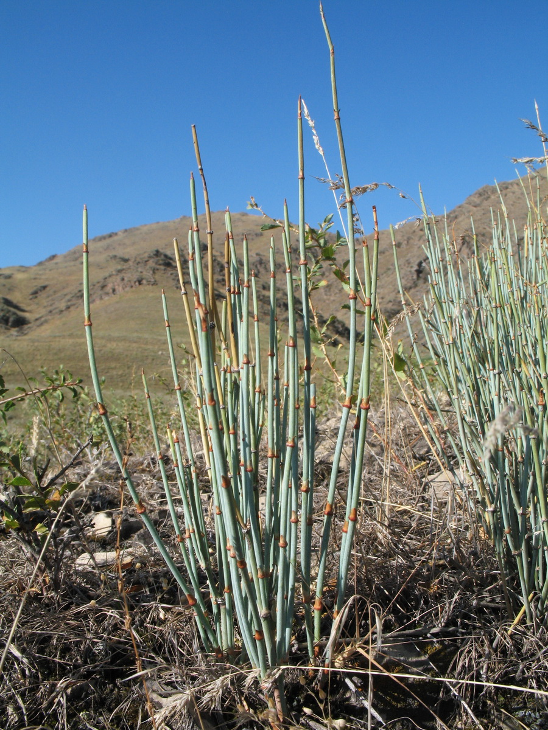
- Is the small stone near (103, 559) nearer to the camera than the ephedra plant near (257, 439), or the other way round?
a) the ephedra plant b) the small stone
- a
- Is the ephedra plant near (257, 439) or the small stone near (103, 559) the larger object?
a) the ephedra plant b) the small stone
- a
- The small stone near (103, 559) and the ephedra plant near (257, 439): distance?
a) 193 mm b) 369 mm
- a
- How much is the width of the ephedra plant near (257, 439)?
a) 67 mm b) 143 mm c) 659 mm d) 308 mm
- b
